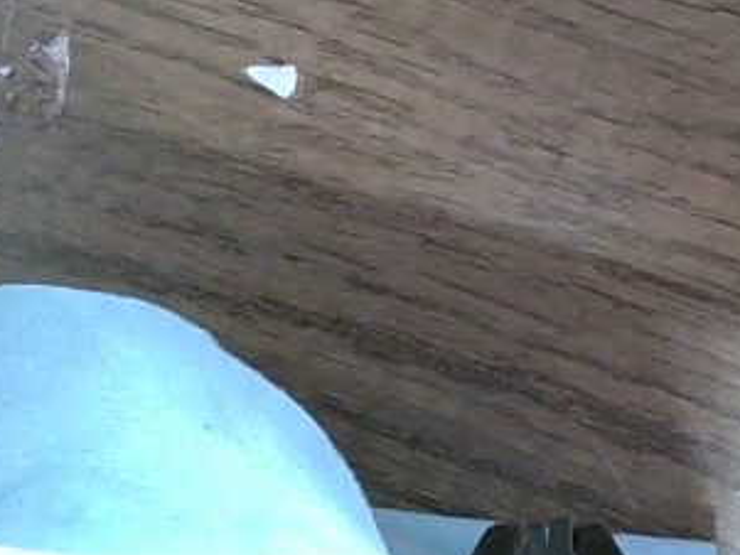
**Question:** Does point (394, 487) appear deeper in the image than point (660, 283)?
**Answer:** yes

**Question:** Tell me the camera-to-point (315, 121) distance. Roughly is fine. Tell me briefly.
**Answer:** Point (315, 121) sits 15 centimeters from the camera.

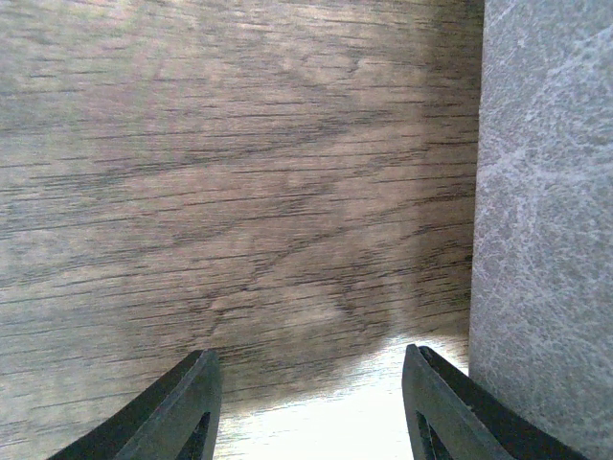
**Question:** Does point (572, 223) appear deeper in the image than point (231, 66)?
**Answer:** no

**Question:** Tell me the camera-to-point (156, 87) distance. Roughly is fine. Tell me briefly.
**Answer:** Point (156, 87) sits 9 centimeters from the camera.

